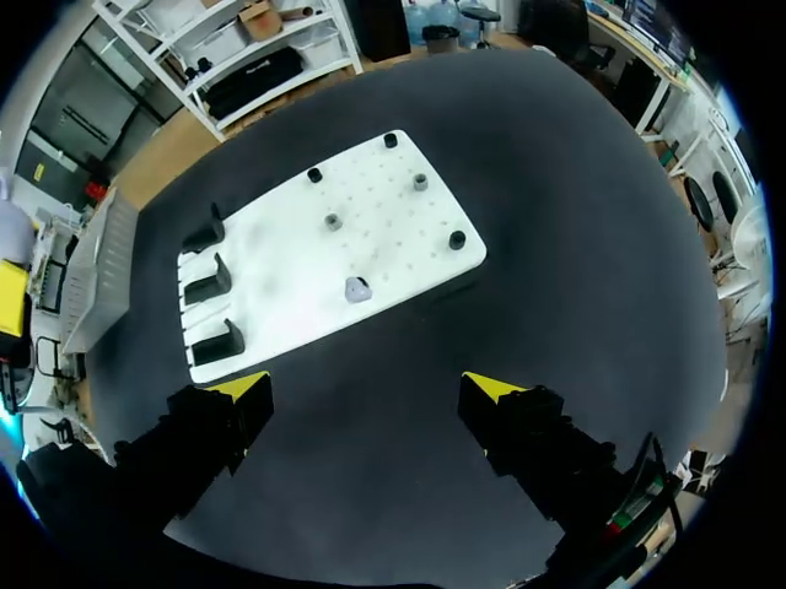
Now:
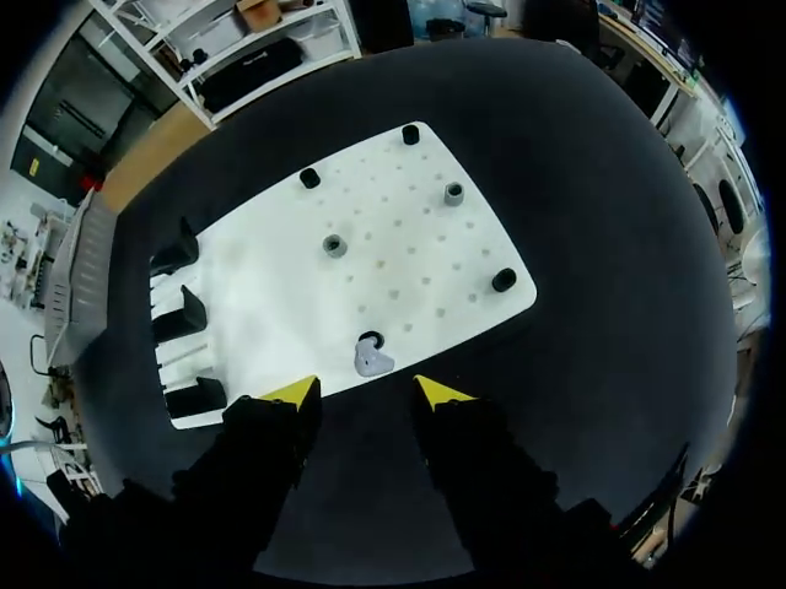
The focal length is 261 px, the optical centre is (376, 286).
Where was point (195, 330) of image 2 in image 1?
[221, 293]
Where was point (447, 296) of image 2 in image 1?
[415, 254]
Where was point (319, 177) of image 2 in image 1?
[322, 174]
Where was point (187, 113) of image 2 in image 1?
[191, 120]
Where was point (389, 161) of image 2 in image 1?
[374, 161]
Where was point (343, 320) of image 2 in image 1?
[339, 275]
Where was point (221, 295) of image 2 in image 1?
[243, 265]
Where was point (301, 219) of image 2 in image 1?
[308, 205]
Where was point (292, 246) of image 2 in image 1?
[302, 224]
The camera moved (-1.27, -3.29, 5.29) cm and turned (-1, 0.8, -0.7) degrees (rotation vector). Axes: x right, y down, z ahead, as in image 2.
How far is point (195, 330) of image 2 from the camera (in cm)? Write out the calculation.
Same point in image 1: (221, 293)
Lens distortion: too large to triangulate
Depth ≈ 15.8 cm
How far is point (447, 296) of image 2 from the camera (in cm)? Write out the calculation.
Same point in image 1: (415, 254)
Lens distortion: small
With the camera's turn undone = (415, 254) rotated by (1, -0.8, 0.7) degrees = (412, 250)
Disparity in y = 250 - 296 = -46 px
Pixels from centre = 250 - 286 = -36 px
Depth = (focal length × move down - pixels from centre × move ahead) / disparity = (261 × (-3.29) - (-36) × 5.29) / (-46) = (-858.69 - (-190.44)) / (-46) = -668.25 / (-46) = 14.5 cm
